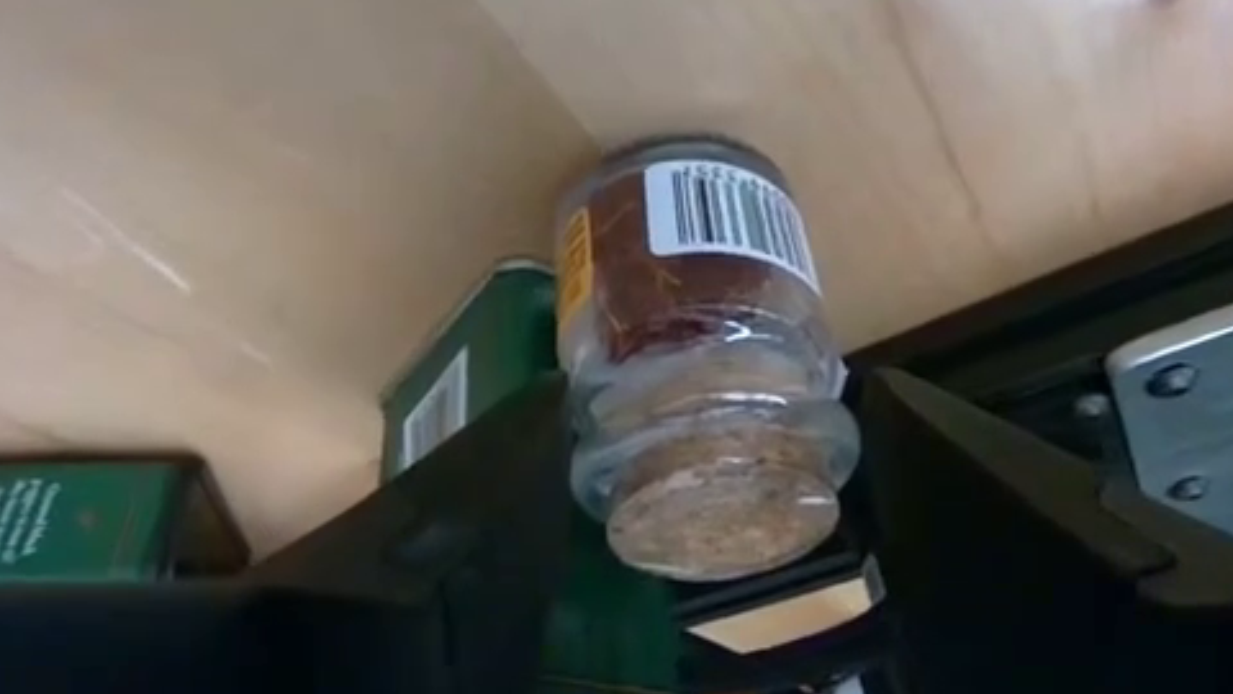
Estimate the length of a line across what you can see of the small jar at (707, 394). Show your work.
Physical span ≈ 6.3 cm
Opposite edges: (683, 140), (725, 578)
Span in the image = √((725 − 683)² + (578 − 140)²) = 440 px
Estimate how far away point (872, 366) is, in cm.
17.5
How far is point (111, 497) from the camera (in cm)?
18.0
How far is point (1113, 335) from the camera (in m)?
0.154
